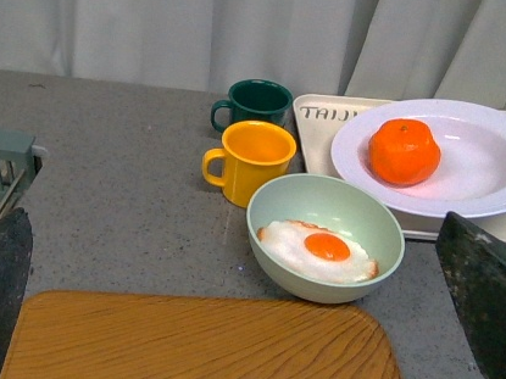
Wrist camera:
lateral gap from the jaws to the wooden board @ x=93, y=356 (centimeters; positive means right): -7.7
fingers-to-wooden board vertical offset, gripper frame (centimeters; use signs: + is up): -24.5
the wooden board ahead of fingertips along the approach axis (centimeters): 14.5
